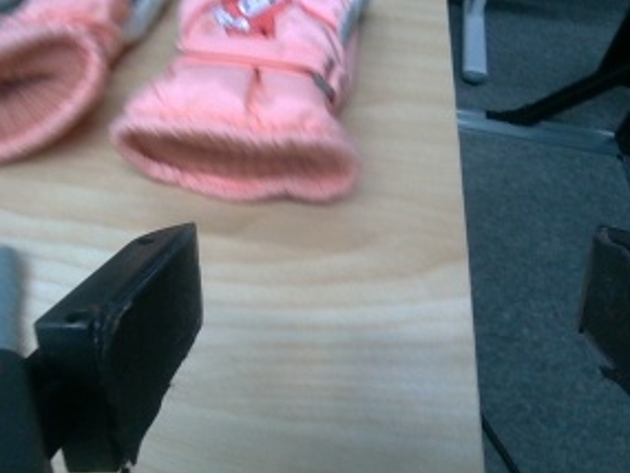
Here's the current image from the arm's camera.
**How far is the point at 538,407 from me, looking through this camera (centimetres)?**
around 76.6 cm

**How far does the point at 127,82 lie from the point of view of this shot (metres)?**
around 0.268 m

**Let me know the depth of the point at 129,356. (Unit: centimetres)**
around 6.8 cm

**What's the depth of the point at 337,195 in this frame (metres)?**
around 0.223 m

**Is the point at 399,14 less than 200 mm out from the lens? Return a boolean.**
false

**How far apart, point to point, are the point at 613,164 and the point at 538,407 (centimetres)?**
around 70.6 cm

